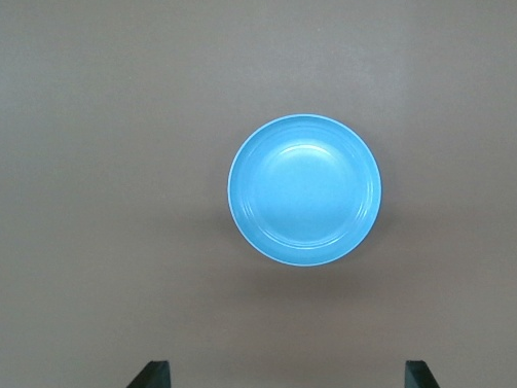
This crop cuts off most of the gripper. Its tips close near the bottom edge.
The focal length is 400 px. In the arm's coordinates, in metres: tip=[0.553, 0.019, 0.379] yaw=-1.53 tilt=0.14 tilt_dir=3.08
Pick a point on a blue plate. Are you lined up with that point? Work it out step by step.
Blue plate: pixel (304, 180)
Going straight down, the gripper lands at: (309, 199)
Gap right in the picture ≈ -0.007 m
Gap up in the picture ≈ 0.026 m
Picture right, in the arm's axes = (cos(yaw), sin(yaw)) = (cos(-1.53), sin(-1.53)) = (0.041, -0.999)
Picture up, in the arm's axes = (-sin(yaw), cos(yaw)) = (0.999, 0.041)
Move = gap right × picture right + gap up × picture up = -0.007 × (0.041, -0.999) + 0.026 × (0.999, 0.041) = (0.026, 0.008) m
Target = tip + move = (0.553, 0.019) + (0.026, 0.008) = (0.579, 0.027) m
Length of the move = √(0.026² + 0.008²) = 0.027 m
Lined up (within 0.02 m)? 0.027 ≥ 0.02, so no
